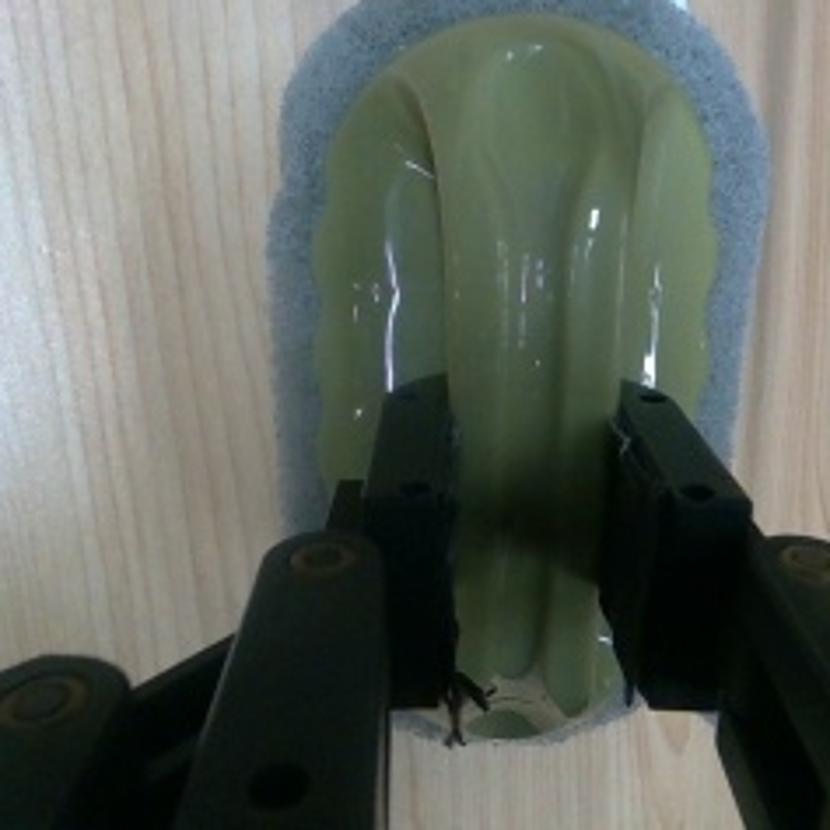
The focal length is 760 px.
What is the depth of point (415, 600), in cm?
7.6
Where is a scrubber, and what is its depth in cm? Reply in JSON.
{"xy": [523, 204], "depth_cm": 8.2}
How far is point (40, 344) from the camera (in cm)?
16.3
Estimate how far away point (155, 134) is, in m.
0.16
